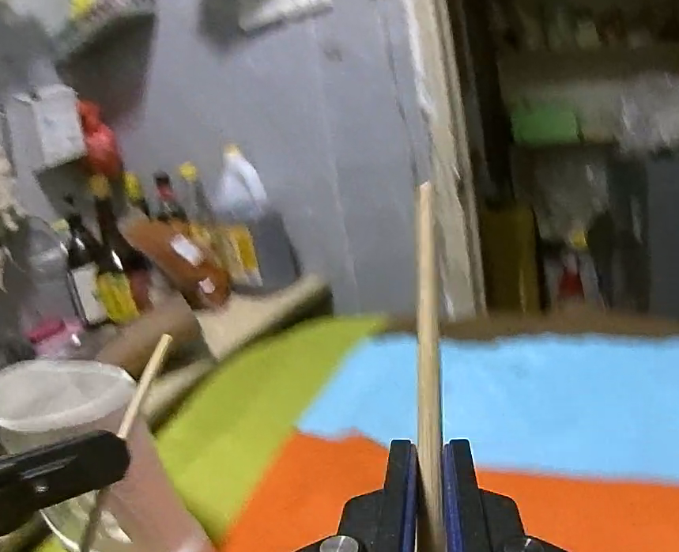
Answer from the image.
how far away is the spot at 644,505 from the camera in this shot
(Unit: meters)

0.213 metres

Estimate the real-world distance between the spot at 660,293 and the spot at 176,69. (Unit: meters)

1.130 metres

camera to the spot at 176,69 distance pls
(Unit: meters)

0.865 metres

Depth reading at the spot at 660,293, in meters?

0.918 metres

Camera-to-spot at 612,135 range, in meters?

1.608 metres

